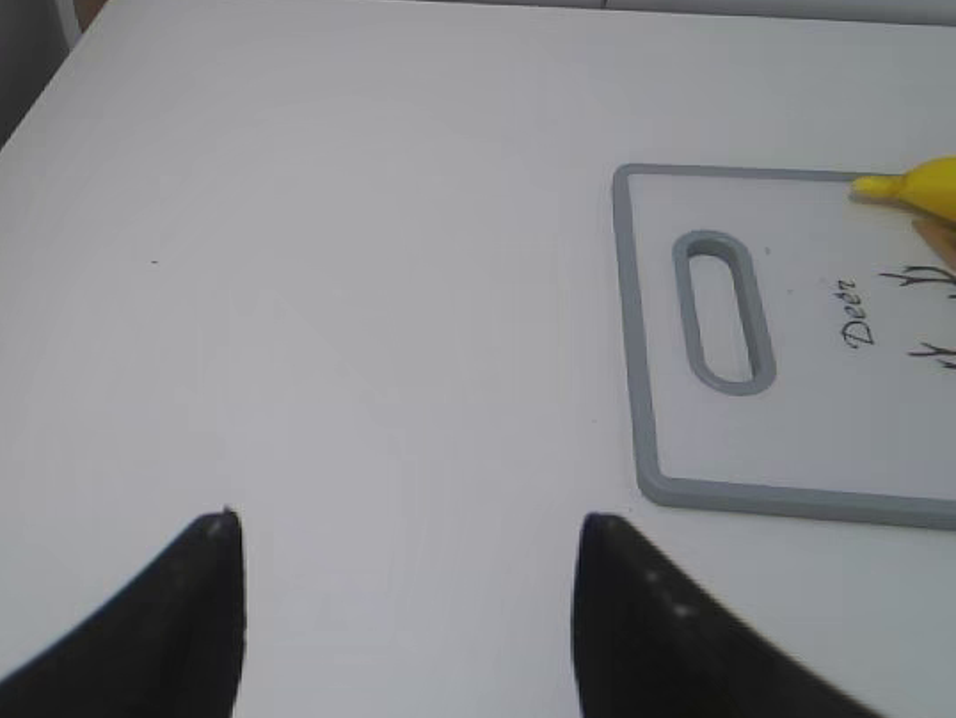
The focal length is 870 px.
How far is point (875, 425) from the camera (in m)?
0.400
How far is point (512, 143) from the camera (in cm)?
55.1
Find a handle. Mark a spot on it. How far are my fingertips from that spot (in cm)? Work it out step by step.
Where the fingertips would meet: at (408, 584), depth ≈ 12.0 cm
Handle: at (704, 242), depth ≈ 48.0 cm
Ahead = object depth - fingertip depth = 48.0 - 12.0 = 36.0 cm
Right of the fingertips ≈ 16.9 cm
Down from the fingertips ≈ -9.1 cm
Distance = sqrt(ahead^2 + right^2 + down^2) = sqrt(36.0^2 + 16.9^2 + (-9.1)^2) = 40.8 cm
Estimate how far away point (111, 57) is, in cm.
63.1
